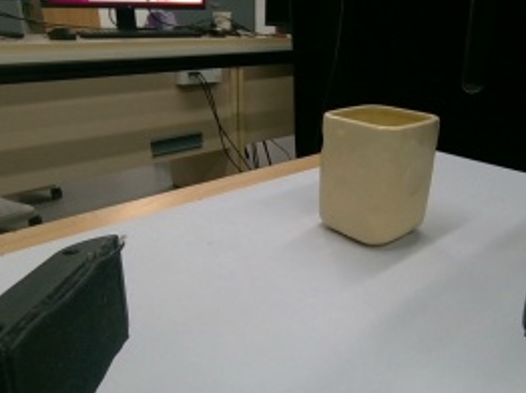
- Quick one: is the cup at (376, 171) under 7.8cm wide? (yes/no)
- no
